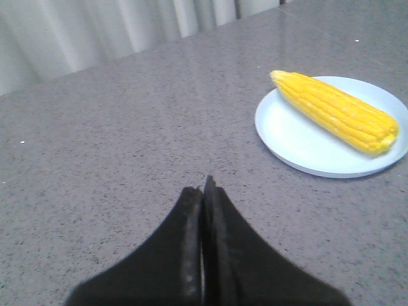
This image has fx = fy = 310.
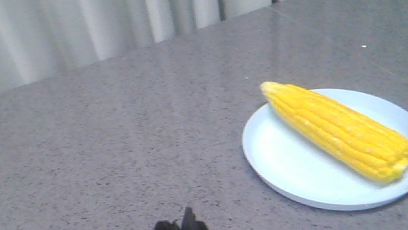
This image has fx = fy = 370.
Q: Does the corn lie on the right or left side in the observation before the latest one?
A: right
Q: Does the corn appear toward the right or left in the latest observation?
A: right
